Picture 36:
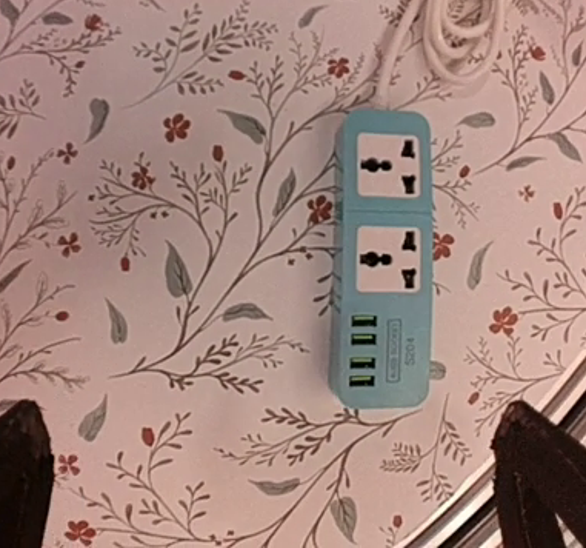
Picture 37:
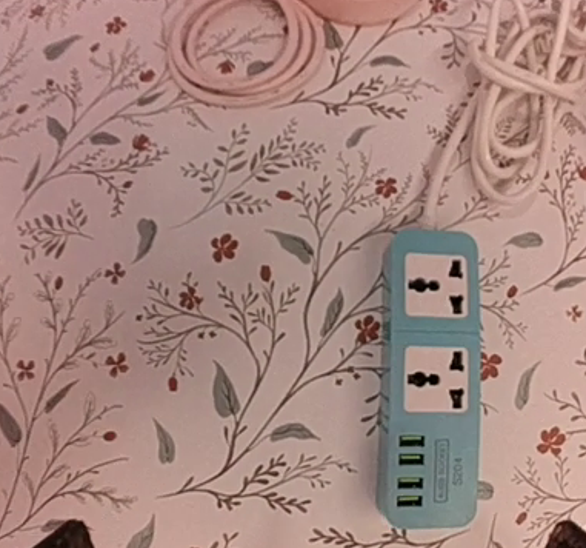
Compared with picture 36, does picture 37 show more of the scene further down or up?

up

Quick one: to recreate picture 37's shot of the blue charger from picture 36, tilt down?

no

